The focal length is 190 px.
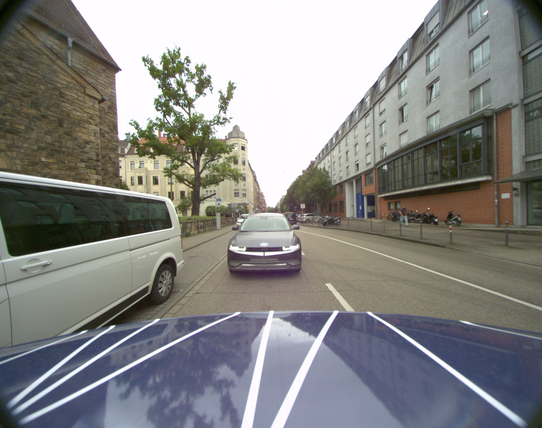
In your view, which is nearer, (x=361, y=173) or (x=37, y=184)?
(x=37, y=184)

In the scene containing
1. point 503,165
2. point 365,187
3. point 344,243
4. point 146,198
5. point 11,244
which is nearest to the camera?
point 11,244

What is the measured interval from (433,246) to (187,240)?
519 inches

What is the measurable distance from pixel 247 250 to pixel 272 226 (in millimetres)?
2271

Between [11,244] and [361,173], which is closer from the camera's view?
[11,244]

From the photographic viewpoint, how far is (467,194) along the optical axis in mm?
13777

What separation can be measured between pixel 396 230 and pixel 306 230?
732 cm

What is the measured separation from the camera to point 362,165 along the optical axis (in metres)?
29.1

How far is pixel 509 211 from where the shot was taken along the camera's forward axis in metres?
11.4

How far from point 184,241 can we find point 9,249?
10.9 meters

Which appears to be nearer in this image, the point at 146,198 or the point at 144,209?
the point at 144,209

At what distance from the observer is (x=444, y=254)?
24.8 ft

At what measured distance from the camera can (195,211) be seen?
26617mm

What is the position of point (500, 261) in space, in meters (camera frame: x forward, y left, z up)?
(6.20, -7.44, -1.47)

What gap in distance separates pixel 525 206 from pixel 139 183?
54.8 meters

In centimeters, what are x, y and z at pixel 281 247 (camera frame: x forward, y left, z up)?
(451, -23, -74)

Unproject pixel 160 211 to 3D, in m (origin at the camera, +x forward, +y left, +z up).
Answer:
(3.62, 2.13, 0.09)

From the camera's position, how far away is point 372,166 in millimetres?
26383

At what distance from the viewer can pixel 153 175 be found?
43.1 m

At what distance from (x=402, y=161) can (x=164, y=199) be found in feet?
146

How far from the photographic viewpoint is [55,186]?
7147mm

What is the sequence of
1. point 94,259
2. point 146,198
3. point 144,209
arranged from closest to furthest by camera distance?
point 94,259 < point 144,209 < point 146,198

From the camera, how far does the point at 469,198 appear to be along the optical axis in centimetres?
1356
